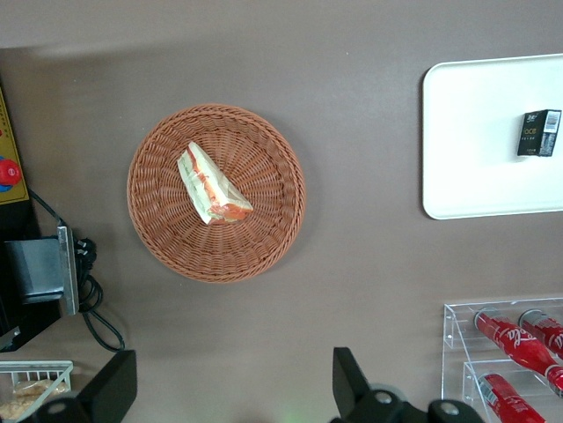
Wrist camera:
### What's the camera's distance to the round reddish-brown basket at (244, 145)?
~58.3 cm

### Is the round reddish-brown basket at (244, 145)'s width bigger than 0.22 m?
yes

